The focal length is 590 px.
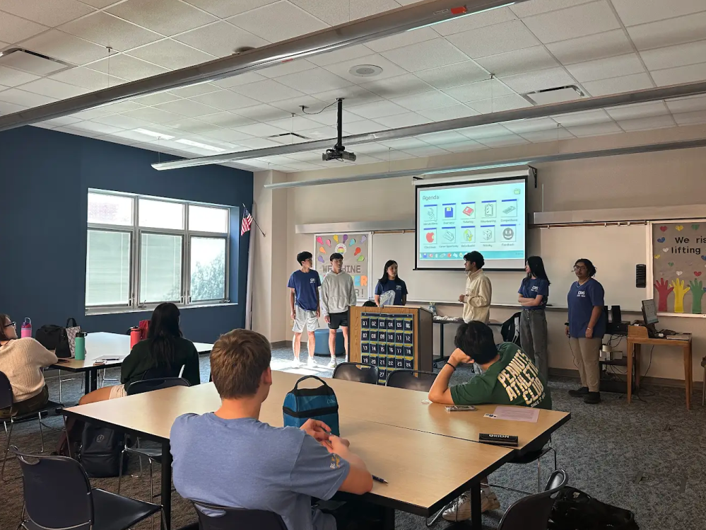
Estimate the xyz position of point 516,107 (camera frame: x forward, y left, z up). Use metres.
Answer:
(6.70, -1.85, 1.78)

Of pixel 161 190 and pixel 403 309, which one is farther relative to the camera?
pixel 161 190

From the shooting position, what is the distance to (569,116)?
6.84 meters

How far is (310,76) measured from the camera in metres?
5.51

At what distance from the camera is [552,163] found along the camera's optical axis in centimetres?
821

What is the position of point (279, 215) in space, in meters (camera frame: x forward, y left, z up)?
(10.70, 1.34, 0.90)

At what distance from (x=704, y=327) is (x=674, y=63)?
353cm

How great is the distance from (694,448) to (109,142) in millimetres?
7855

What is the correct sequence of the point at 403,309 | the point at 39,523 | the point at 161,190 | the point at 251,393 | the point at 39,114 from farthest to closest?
the point at 161,190 → the point at 403,309 → the point at 39,114 → the point at 39,523 → the point at 251,393

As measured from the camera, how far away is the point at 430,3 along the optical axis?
319 centimetres

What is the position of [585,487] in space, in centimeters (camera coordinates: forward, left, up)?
(395, -153, -146)

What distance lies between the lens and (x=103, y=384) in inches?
269

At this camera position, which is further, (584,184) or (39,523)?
(584,184)

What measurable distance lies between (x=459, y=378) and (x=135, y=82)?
533 centimetres

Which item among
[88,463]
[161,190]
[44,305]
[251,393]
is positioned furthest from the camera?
[161,190]

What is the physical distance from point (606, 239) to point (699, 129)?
5.47ft

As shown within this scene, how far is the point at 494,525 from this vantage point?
334 cm

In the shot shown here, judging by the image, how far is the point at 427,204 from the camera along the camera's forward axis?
908 cm

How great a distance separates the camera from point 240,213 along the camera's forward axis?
34.5 feet

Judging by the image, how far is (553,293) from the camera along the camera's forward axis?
816 centimetres

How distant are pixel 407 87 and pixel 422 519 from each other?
4063 millimetres

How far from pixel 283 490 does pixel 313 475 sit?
94 millimetres

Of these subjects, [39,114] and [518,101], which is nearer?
[39,114]
